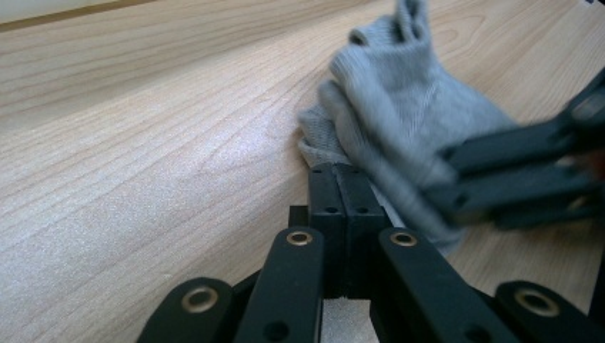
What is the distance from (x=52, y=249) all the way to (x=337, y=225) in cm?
7.7

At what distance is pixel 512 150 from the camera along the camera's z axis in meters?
0.090

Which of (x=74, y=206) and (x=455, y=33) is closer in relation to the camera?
(x=74, y=206)

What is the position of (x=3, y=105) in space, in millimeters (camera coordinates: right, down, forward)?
(-94, -21, 97)

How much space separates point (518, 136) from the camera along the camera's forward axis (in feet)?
0.304

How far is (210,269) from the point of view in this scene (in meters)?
0.092

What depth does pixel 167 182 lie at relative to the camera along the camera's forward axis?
101mm

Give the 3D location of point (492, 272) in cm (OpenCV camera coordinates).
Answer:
(7.5, 4.0, 12.2)

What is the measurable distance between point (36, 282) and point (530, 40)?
0.324 meters

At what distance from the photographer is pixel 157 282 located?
0.086 m

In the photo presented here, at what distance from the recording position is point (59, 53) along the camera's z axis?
111mm

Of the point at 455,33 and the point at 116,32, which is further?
the point at 455,33

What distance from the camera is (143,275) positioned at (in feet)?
0.282

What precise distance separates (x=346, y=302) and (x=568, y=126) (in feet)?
0.268

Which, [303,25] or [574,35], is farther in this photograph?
[574,35]

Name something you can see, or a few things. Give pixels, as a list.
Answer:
- grey sock (398, 107)

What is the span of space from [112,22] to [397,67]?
0.115 meters

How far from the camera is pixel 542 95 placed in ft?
0.675
